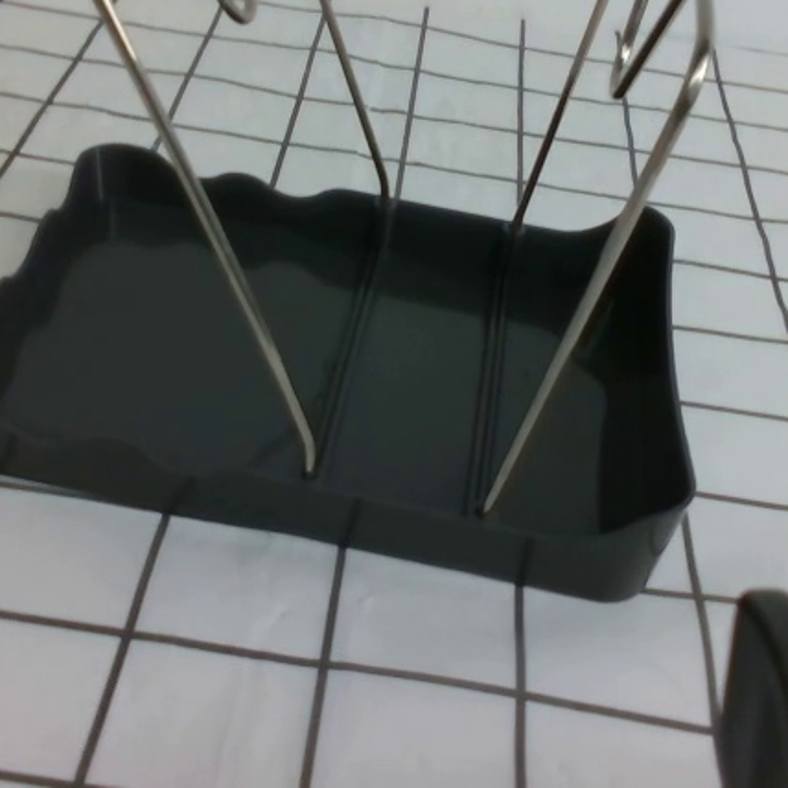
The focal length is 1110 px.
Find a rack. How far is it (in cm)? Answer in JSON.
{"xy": [227, 348], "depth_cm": 38.2}
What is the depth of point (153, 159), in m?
0.422
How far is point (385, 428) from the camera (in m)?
0.366
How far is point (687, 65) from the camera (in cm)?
58.4
